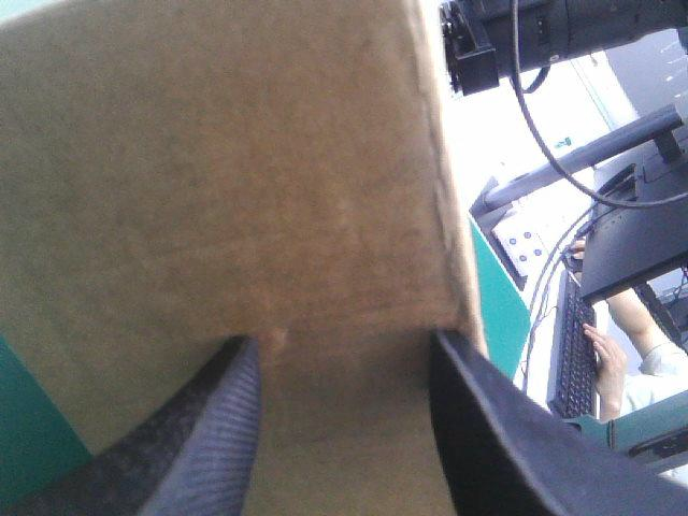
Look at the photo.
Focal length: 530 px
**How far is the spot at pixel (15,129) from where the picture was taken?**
3.9 in

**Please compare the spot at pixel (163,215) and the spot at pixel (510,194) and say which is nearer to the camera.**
the spot at pixel (163,215)

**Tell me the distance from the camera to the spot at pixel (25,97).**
3.8 in

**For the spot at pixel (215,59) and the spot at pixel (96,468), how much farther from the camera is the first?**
0.9 in

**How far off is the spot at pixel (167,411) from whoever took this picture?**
3.4 in

